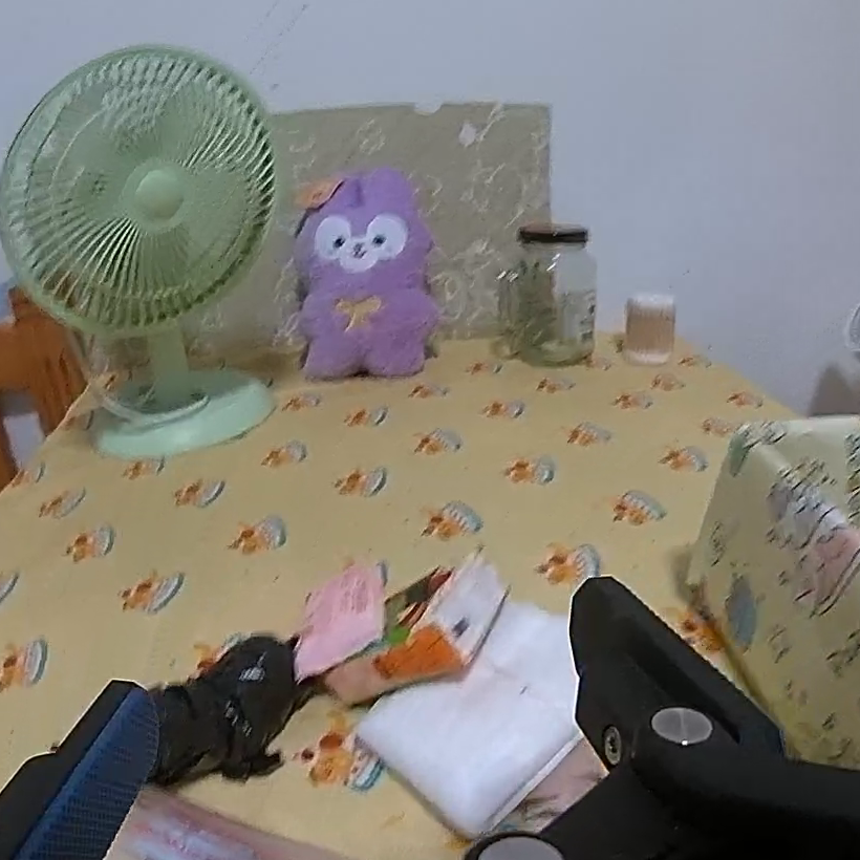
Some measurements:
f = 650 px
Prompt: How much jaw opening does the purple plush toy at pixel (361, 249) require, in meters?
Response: 0.120 meters

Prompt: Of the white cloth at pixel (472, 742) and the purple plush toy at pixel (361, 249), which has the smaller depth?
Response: the white cloth

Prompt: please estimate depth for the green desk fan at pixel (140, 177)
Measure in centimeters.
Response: 36.7 centimeters

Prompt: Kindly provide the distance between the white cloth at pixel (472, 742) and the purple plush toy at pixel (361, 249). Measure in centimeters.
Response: 51.3 centimeters

